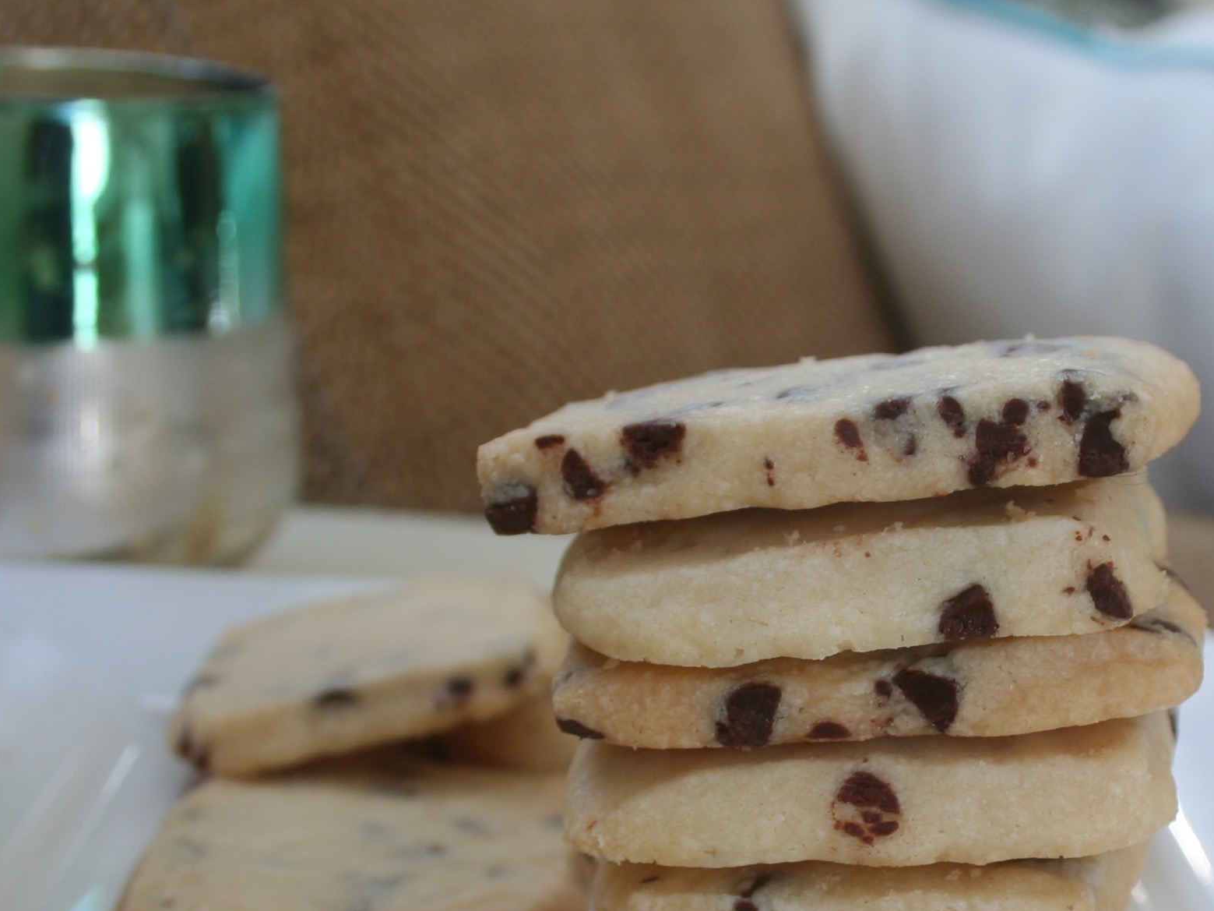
3D distance between the candle jar located at (x=60, y=308) and pixel (x=89, y=698) (mm):
68
the candle jar vs pixel (x=1080, y=860) farther:
candle jar
lens-to-pixel (x=23, y=454) distance (mm):
429
pixel (x=1080, y=860) ↔ pixel (x=23, y=454) distance (mm):
224
